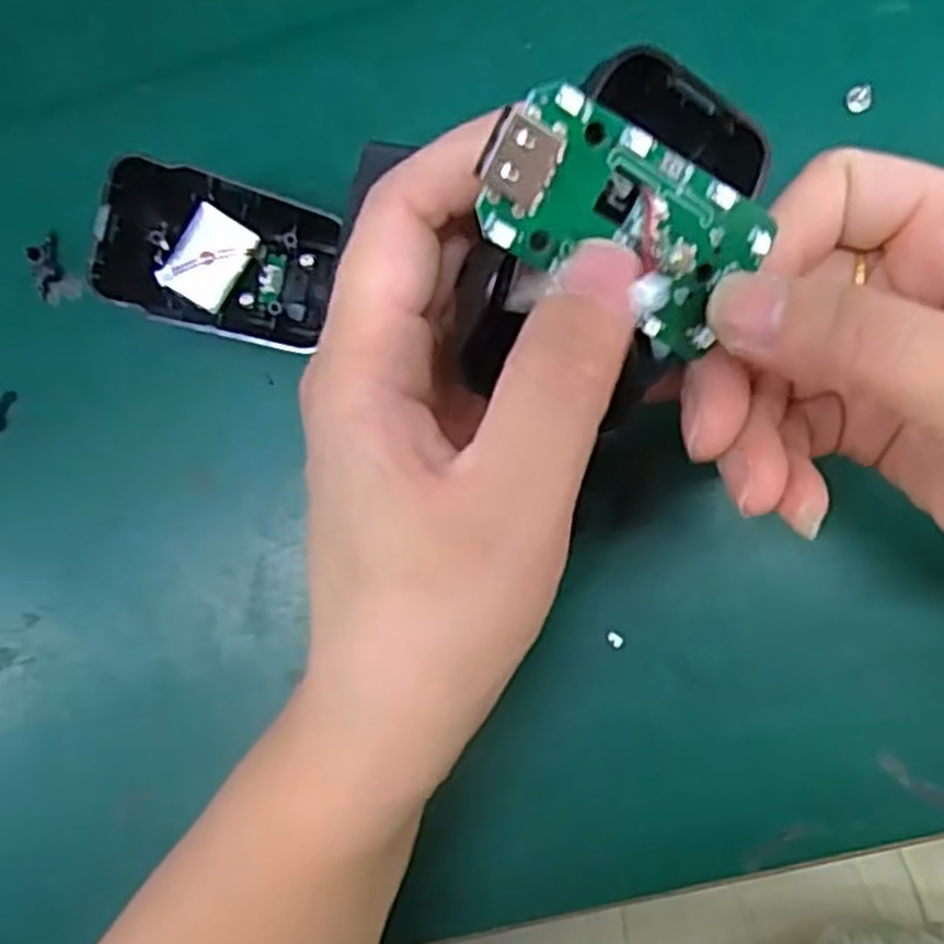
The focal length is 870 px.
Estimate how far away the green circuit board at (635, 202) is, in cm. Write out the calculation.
Endpoints: (503, 111), (755, 270)
True span ≈ 5.6 cm
Span in pixels = √((755 - 503)² + (270 - 111)²) = 298 px
Distance from the camera = focal length × true span / span in pixels = 870 × 5.6 / 298 = 16.3 cm
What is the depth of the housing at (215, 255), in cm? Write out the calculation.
Endpoints: (95, 224), (331, 284)
True span ≈ 7.4 cm
Span in pixels = √((331 - 95)² + (284 - 224)²) = 244 px
Distance from the camera = focal length × true span / span in pixels = 870 × 7.4 / 244 = 26.4 cm
